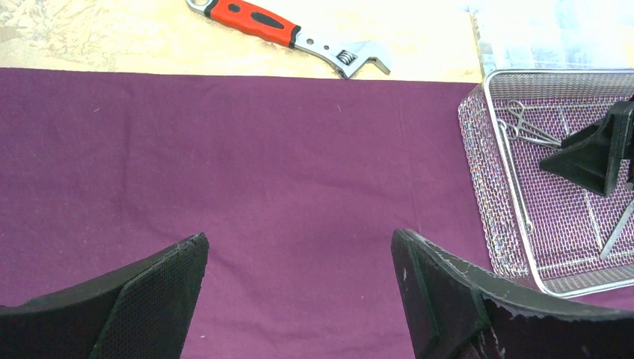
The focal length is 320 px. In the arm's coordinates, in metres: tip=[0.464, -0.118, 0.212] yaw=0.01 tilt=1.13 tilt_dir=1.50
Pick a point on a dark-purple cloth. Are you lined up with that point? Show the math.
Dark-purple cloth: pixel (294, 166)
Going straight down, the gripper lands at: (278, 256)
Error right in the picture ≈ 0.013 m
Error up in the picture ≈ 0.096 m
Picture right, in the arm's axes = (cos(yaw), sin(yaw)) = (cos(0.01), sin(0.01)) = (1.000, 0.010)
Picture up, in the arm's axes = (-sin(yaw), cos(yaw)) = (-0.010, 1.000)
Move = error right * picture right + error up * picture up = 0.013 * (1.000, 0.010) + 0.096 * (-0.010, 1.000) = (0.012, 0.096) m
Goal = tip + move = (0.464, -0.118) + (0.012, 0.096) = (0.476, -0.022) m
Length of the move = sqrt(0.012^2 + 0.096^2) = 0.097 m
Lined up (within 0.02 m)? 0.097 >= 0.02, so no
